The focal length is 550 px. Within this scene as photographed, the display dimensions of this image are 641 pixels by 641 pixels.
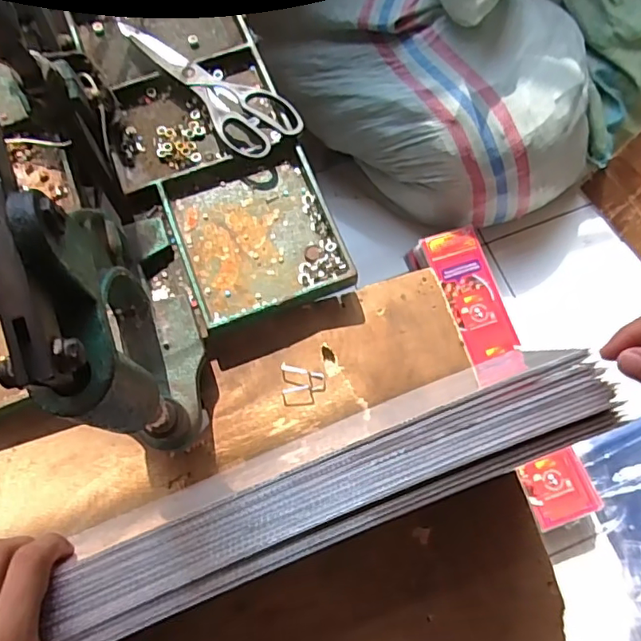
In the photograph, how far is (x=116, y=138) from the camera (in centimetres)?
50.0

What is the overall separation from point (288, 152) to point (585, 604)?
1.040m

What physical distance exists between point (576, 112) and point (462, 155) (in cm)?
26.9

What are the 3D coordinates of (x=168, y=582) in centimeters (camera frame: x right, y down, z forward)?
(-8.6, 14.9, 31.4)

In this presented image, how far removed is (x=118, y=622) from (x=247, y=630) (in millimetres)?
137

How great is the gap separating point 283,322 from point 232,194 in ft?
0.413

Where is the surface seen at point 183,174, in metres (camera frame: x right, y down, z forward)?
(-0.121, -0.130, 0.490)

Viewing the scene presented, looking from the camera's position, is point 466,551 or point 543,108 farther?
point 543,108

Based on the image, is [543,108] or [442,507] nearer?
[442,507]

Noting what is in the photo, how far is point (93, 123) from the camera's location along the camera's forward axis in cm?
47.7

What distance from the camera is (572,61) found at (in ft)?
3.661

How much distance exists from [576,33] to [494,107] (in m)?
0.305

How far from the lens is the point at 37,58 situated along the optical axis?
35.1 cm

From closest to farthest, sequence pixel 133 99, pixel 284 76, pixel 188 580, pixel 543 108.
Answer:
pixel 188 580
pixel 133 99
pixel 543 108
pixel 284 76

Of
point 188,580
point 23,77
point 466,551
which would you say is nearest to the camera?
point 188,580

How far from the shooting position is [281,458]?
446mm

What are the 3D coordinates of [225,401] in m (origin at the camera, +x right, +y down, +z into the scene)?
(-0.078, 0.067, 0.454)

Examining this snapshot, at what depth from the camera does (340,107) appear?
3.765 feet

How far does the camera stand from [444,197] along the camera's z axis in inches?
46.79

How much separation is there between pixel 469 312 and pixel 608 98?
0.631 metres

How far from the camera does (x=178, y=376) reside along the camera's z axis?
43.1cm

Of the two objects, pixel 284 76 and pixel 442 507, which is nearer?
pixel 442 507

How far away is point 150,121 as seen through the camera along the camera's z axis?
0.521m
